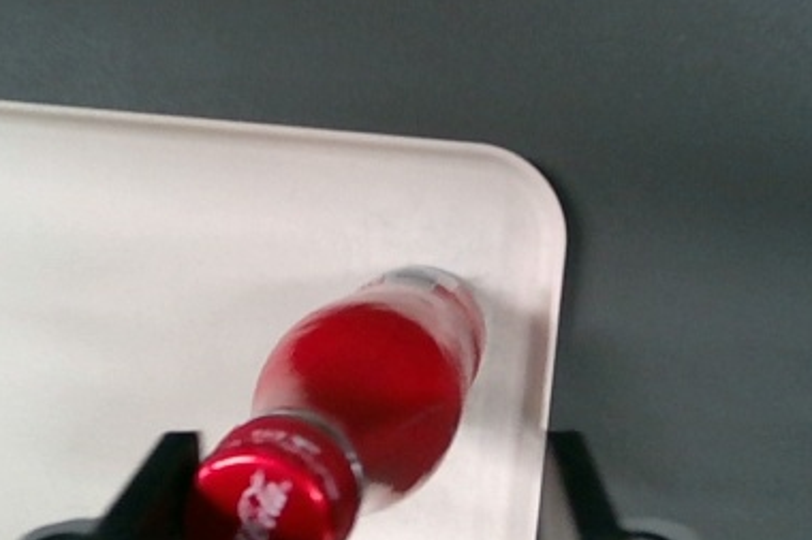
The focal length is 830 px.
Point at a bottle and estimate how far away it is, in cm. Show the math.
Position in the image: (357, 395)
Opposite edges: (267, 363), (400, 495)
Apparent size = √((400 − 267)² + (495 − 363)²) = 187 px
Actual size ≈ 3.9 cm
Distance from the camera = focal length × actual size / apparent size = 830 × 3.9 / 187 = 17.3 cm
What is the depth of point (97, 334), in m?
0.331
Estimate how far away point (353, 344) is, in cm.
17.2
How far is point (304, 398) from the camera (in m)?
0.159
